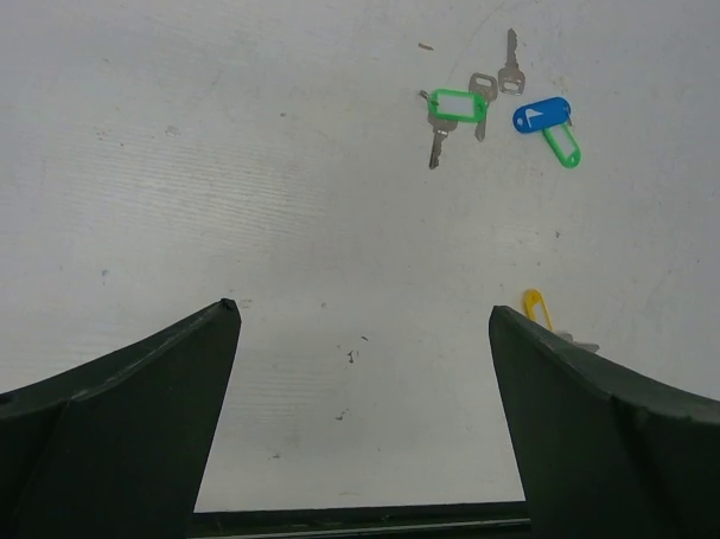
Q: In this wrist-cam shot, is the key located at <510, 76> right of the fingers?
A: yes
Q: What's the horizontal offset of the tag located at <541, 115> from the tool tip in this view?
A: 135 millimeters to the right
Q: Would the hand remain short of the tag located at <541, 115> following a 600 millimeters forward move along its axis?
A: no
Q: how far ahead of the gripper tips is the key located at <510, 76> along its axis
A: about 277 millimeters
